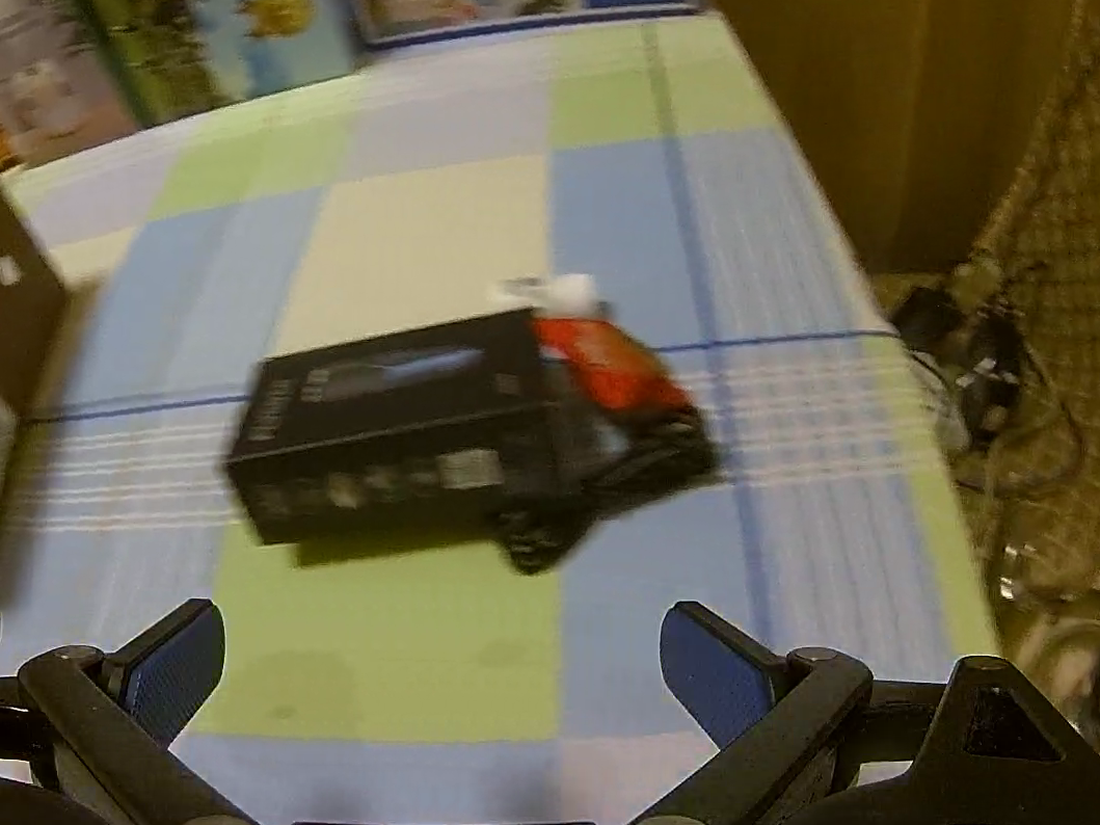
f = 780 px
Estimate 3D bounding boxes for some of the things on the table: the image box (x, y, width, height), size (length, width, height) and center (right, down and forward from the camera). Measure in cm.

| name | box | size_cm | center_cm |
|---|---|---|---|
| black box | [226, 311, 367, 232] | [13.3, 7.9, 6.0] | [-5.3, 0.9, 31.0] |
| red black snack bag | [534, 317, 159, 112] | [5.9, 3.7, 4.4] | [2.5, -1.2, 32.4] |

